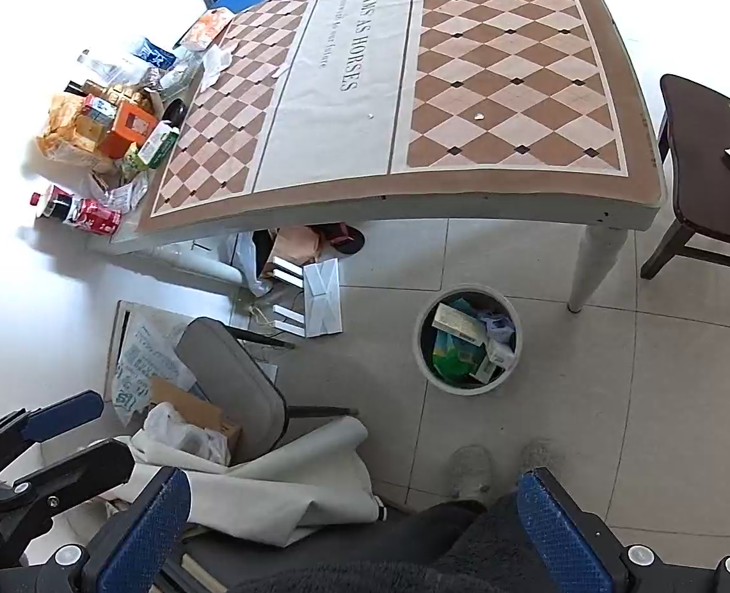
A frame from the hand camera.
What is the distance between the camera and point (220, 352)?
Approximately 95.7 cm.
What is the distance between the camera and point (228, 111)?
Approximately 72.5 cm.
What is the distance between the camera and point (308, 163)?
Approximately 57.1 cm.
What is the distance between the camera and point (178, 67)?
Approximately 86.8 cm.
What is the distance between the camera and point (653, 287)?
Approximately 93.6 cm.
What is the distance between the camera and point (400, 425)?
Approximately 116.7 cm.
